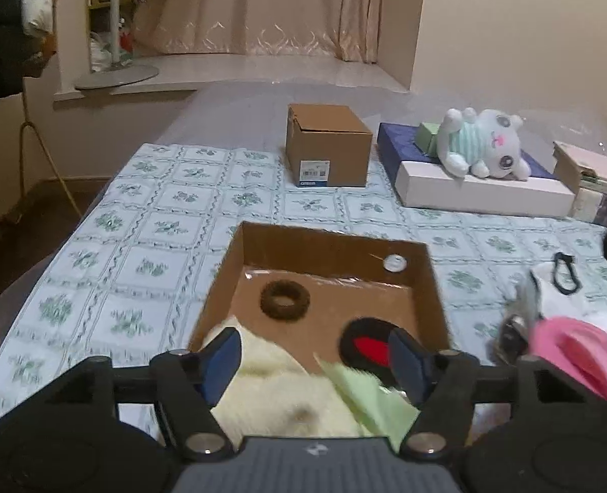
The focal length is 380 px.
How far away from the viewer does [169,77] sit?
1376 mm

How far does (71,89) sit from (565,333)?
173.3 centimetres

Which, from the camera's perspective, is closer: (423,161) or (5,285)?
(423,161)

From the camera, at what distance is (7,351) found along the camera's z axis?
0.967 ft

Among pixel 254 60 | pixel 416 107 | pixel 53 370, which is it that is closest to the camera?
pixel 53 370

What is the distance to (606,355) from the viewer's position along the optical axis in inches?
7.17

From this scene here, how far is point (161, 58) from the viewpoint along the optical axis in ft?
5.846

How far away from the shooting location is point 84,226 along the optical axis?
474 mm

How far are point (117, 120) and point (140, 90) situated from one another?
17.0 centimetres

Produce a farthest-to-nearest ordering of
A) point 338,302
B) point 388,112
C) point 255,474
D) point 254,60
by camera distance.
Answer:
1. point 254,60
2. point 388,112
3. point 338,302
4. point 255,474

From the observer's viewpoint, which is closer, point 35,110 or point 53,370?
point 53,370

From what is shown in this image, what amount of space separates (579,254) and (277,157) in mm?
587

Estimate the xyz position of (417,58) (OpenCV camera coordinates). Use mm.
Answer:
(428, -715, 1258)

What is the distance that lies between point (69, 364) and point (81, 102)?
4.592 ft

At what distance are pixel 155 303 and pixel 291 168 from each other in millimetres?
380

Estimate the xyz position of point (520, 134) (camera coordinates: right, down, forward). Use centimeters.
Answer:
(70.7, -36.5, 104.5)

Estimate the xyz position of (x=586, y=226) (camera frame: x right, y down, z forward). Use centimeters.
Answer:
(55.9, -3.9, 59.2)

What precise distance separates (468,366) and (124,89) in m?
1.548

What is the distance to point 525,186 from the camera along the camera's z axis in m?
0.584

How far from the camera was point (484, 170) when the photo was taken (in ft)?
1.890

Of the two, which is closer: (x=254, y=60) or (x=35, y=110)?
(x=35, y=110)

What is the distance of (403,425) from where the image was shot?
24.0cm

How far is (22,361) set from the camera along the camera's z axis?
0.291 meters
